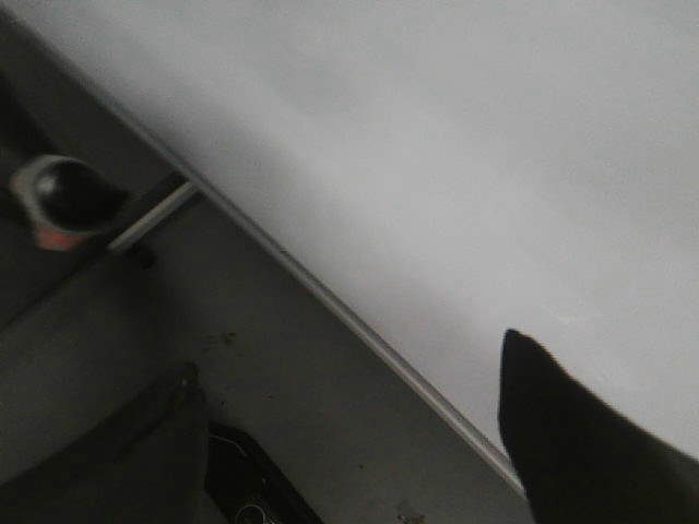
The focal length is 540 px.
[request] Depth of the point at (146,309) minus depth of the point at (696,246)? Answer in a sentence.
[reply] The depth gap between the point at (696,246) and the farther point at (146,309) is 986mm.
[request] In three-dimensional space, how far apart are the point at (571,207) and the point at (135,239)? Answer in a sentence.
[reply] The distance separating the point at (571,207) and the point at (135,239) is roughly 1161mm.
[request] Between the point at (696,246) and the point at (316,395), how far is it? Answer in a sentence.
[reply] distance from the point at (316,395) to the point at (696,246) is roughly 929mm
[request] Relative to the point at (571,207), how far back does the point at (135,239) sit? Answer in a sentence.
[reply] Along the optical axis, the point at (135,239) lies beyond the point at (571,207) by 973mm.
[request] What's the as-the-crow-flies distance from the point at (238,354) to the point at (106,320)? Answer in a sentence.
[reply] The Euclidean distance from the point at (238,354) to the point at (106,320) measures 335mm.
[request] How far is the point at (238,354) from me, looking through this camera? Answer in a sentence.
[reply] Along the camera's viewing axis, the point at (238,354) is 1193mm out.
